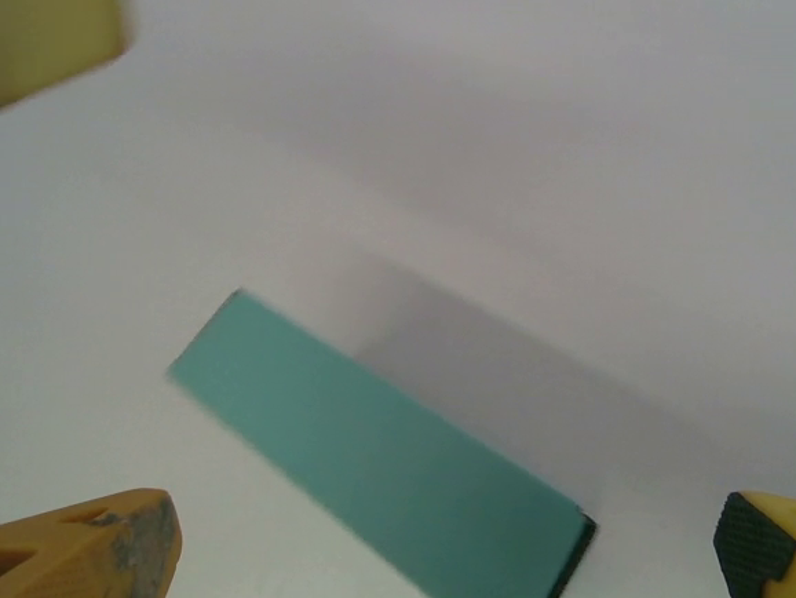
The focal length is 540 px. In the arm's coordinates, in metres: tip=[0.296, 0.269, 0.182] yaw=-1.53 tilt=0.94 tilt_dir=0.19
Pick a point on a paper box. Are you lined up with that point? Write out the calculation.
Paper box: at (386, 463)
Spot straight below the gripper: (495, 548)
Error right in the image ≈ -0.033 m
Error up in the image ≈ 0.025 m
Image right, in the arm's axes = (cos(yaw), sin(yaw)) = (cos(-1.53), sin(-1.53)) = (0.041, -0.999)
Image up, in the arm's axes = (-sin(yaw), cos(yaw)) = (0.999, 0.041)
Move = error right × image right + error up × image up = -0.033 × (0.041, -0.999) + 0.025 × (0.999, 0.041) = (0.024, 0.034) m
Target = tip + move = (0.296, 0.269) + (0.024, 0.034) = (0.320, 0.303) m
Distance to move = √(0.024² + 0.034²) = 0.042 m
Lined up (within 0.02 m)? 0.042 ≥ 0.02, so no
